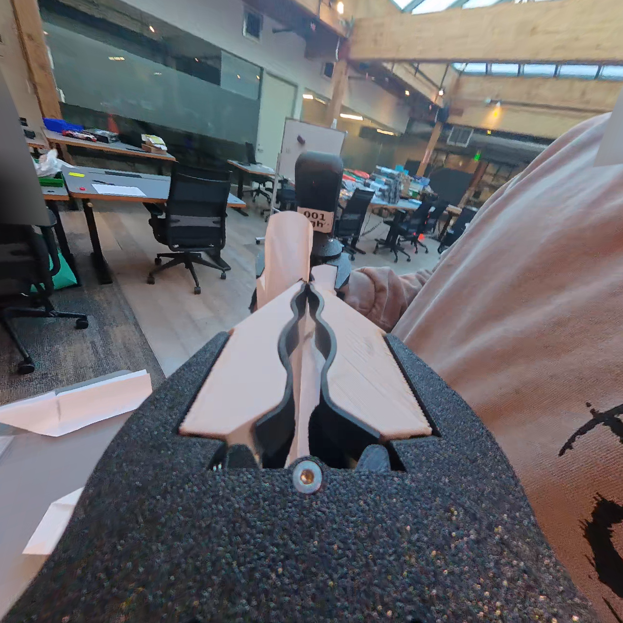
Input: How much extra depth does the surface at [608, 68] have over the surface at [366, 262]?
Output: Approx. 0.88 m
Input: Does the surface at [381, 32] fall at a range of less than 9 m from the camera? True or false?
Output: True
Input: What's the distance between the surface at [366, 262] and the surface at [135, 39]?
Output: Approx. 5.09 m
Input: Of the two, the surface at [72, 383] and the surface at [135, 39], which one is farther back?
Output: The surface at [135, 39]
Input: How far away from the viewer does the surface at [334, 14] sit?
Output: Approx. 4.76 m
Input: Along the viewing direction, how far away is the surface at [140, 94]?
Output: Approx. 4.47 m
